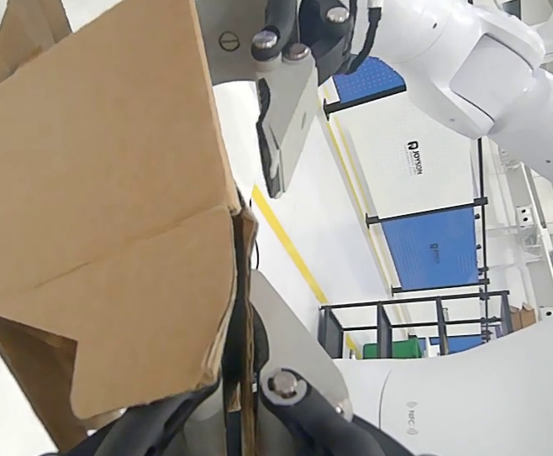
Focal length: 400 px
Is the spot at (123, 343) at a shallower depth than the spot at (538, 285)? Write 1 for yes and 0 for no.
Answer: 1
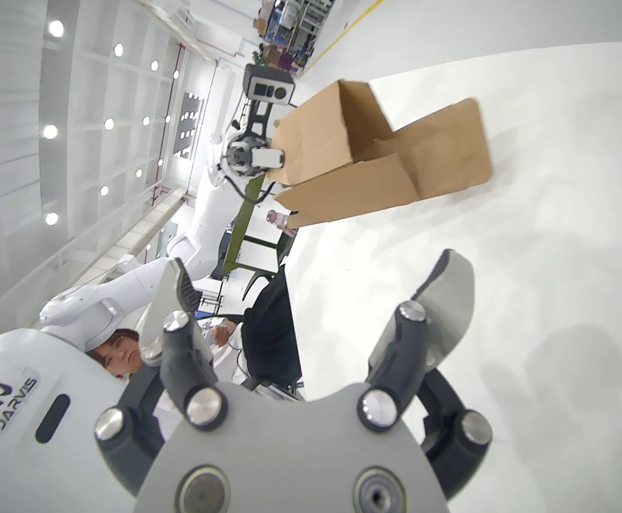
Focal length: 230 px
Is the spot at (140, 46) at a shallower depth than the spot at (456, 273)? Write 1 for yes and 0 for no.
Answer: 0
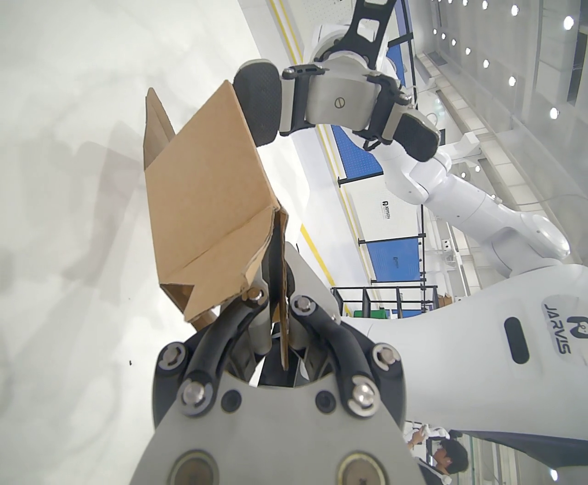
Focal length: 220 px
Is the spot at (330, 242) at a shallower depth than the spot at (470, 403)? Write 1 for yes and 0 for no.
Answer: 0
